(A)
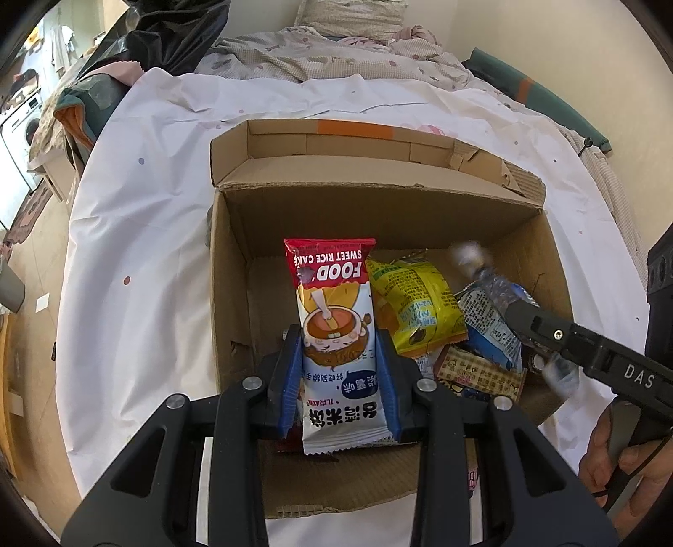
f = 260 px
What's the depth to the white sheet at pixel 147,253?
~0.237 m

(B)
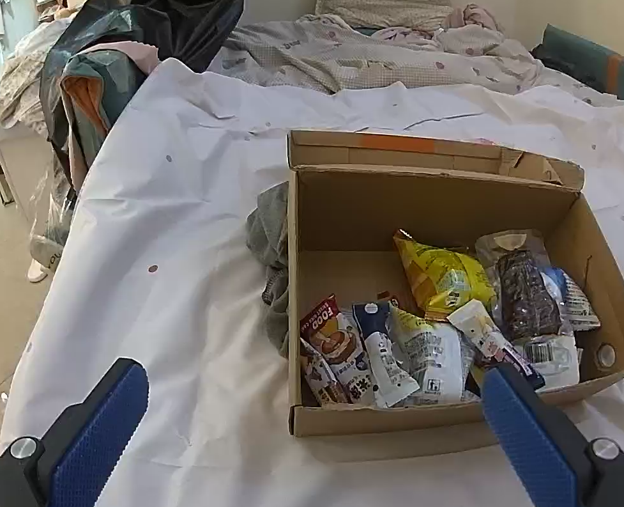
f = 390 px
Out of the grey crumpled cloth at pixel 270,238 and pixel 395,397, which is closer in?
pixel 395,397

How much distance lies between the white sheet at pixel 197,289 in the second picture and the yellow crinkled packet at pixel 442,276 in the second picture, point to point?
~0.231 m

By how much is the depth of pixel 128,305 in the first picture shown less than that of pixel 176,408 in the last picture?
0.077 m

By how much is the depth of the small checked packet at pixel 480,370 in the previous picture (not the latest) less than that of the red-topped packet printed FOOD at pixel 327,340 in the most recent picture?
0.110 m

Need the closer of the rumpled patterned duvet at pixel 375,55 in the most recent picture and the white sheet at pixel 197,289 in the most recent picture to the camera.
the white sheet

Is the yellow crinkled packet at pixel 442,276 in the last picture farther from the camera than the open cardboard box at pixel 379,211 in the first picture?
yes

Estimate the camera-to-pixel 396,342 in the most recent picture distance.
~0.293 m

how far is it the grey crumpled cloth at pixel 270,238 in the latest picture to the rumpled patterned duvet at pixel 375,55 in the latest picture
~0.769 m

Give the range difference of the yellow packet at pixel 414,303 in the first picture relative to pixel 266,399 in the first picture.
~0.102 m

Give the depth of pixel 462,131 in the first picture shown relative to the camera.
~0.468 m

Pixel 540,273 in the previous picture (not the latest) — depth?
~0.201 m

